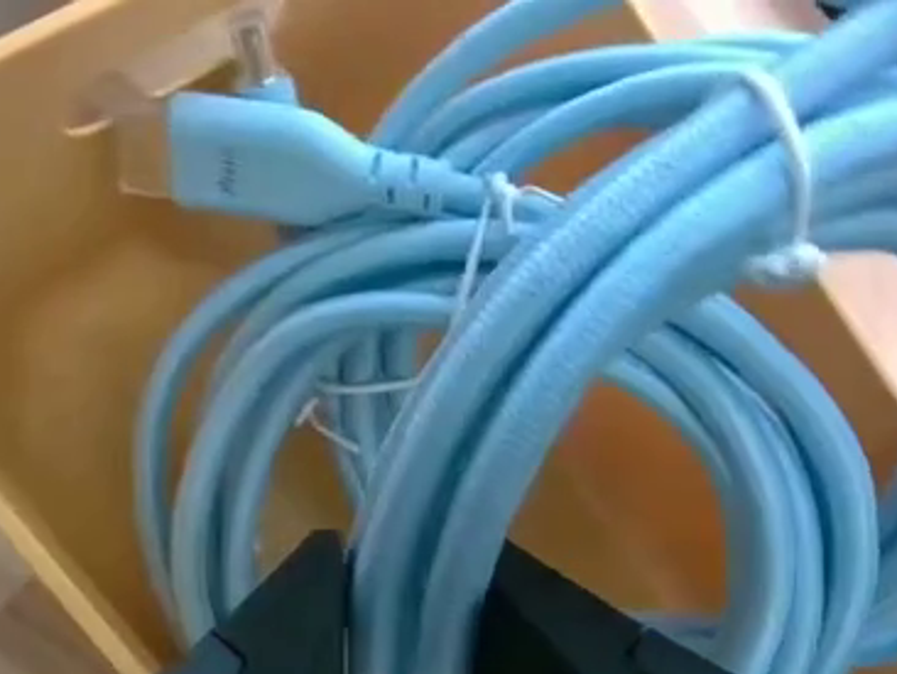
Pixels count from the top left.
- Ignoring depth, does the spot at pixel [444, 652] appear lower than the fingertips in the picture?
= Yes.
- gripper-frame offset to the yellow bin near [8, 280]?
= 0.075 m to the left, then 0.031 m up, then 0.057 m forward.
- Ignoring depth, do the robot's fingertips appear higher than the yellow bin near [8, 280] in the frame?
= No.
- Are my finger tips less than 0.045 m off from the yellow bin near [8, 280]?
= No.
